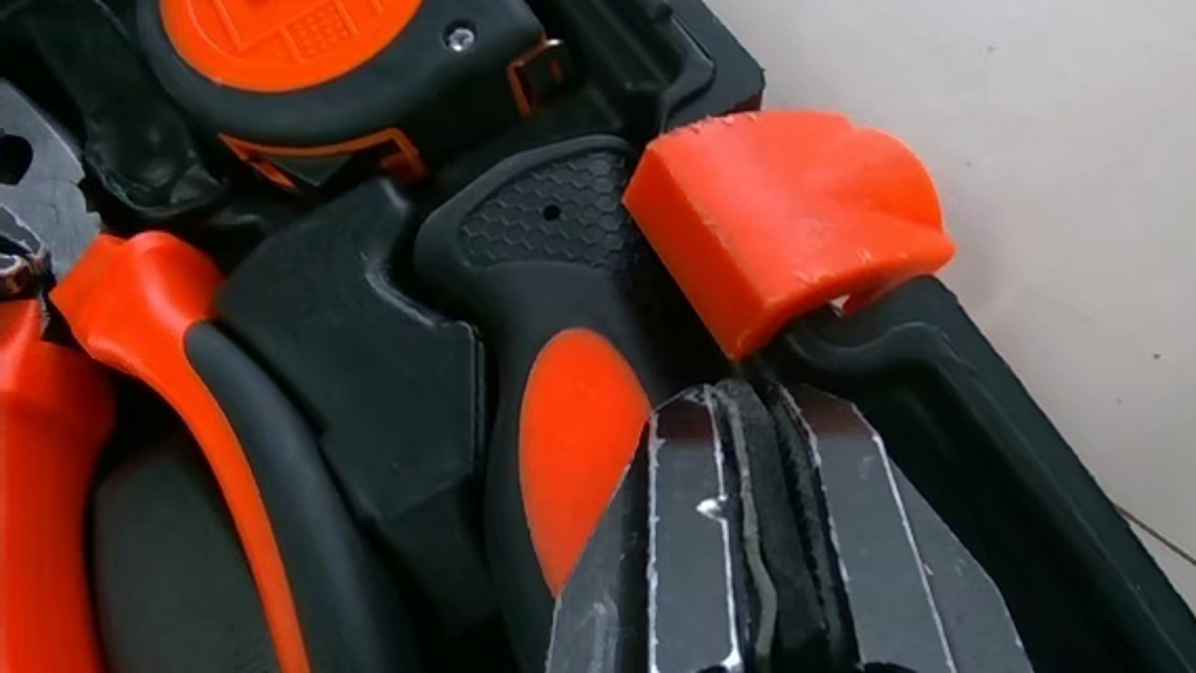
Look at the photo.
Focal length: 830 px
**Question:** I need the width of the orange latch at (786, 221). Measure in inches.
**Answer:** 1.5 in.

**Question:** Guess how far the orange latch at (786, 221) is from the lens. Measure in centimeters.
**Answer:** 10.3 cm.

